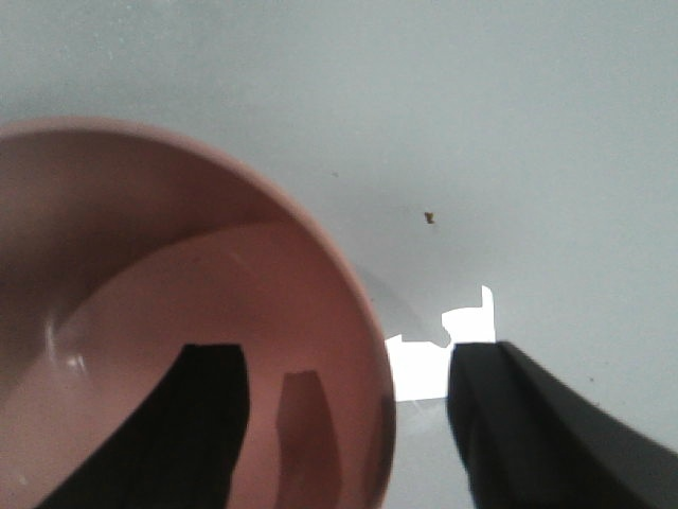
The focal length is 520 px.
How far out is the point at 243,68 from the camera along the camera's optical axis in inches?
6.44

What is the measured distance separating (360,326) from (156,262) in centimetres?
6.5

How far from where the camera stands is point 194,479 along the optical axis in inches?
2.94

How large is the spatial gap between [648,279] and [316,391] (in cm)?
11.9

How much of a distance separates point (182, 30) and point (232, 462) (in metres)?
0.128

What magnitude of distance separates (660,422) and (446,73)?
142 mm

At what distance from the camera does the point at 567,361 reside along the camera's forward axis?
0.181m

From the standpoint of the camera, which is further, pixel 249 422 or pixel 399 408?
pixel 399 408

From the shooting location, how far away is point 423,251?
175 millimetres

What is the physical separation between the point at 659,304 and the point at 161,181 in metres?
0.166

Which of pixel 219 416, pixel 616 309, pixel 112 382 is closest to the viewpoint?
pixel 219 416

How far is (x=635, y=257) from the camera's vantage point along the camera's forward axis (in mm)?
178

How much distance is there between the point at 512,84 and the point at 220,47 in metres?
0.094

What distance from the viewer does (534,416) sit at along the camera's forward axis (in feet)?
0.283

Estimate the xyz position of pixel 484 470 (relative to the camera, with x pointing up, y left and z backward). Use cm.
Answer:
(-3.8, -2.5, -8.7)

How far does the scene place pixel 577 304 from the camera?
179 mm

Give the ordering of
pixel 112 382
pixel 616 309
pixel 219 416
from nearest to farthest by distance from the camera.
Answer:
pixel 219 416
pixel 112 382
pixel 616 309

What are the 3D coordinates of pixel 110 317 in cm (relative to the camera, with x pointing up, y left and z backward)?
(-2.3, 6.8, -15.9)

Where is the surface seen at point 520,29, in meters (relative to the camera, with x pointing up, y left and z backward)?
(0.069, -0.060, -0.170)

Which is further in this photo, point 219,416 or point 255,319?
point 255,319

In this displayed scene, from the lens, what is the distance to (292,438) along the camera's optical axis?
16.2 cm

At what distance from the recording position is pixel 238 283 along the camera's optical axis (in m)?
0.160
